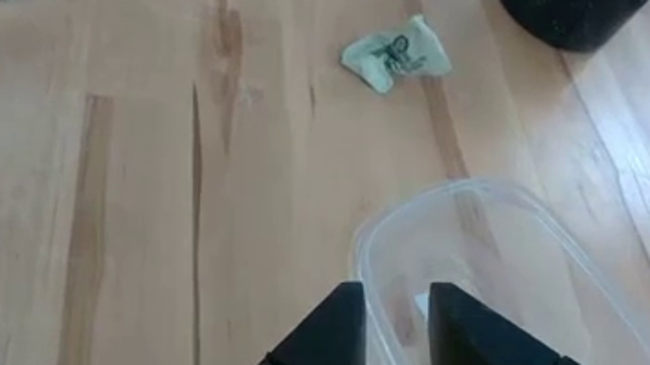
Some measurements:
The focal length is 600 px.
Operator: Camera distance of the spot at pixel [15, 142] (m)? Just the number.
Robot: 0.233
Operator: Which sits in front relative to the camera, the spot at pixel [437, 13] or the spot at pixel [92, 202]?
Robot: spot at pixel [92, 202]
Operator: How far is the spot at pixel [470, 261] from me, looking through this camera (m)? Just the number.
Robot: 0.265
